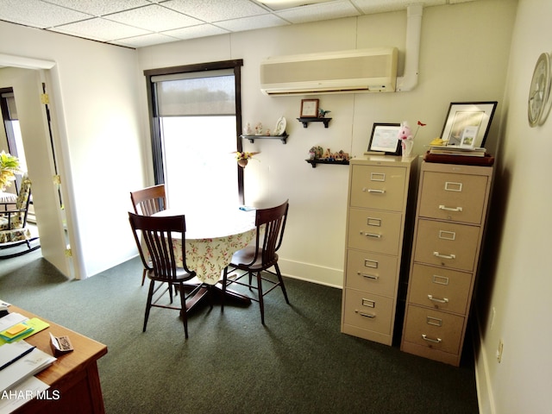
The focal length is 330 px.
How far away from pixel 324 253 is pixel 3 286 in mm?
3146

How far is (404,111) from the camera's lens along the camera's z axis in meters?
2.60

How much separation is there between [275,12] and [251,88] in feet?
2.51

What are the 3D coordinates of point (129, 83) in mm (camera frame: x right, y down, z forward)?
(-1632, -1382, 3664)

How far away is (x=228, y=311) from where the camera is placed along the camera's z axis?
2.76 m

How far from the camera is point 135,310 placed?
2.80m

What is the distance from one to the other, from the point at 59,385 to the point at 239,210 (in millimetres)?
2164

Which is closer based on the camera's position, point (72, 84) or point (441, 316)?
point (441, 316)

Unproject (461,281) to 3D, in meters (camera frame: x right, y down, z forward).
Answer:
(1.15, 0.46, 2.03)

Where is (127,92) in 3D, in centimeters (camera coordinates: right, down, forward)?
(-165, -127, 365)

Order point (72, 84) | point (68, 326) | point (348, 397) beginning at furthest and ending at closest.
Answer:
point (72, 84) → point (68, 326) → point (348, 397)

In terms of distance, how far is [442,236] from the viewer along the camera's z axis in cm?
202

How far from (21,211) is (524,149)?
4.94 metres

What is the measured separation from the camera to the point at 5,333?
4.30ft

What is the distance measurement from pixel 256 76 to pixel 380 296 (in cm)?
223

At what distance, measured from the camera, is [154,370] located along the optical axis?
212 cm

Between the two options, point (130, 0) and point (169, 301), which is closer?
point (130, 0)

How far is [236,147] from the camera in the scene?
135 inches

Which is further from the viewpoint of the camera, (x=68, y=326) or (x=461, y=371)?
(x=68, y=326)

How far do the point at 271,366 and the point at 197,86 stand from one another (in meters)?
2.75

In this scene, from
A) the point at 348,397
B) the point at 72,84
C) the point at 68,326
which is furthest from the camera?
the point at 72,84

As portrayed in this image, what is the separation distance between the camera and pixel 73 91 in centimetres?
313

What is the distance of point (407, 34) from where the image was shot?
7.93ft
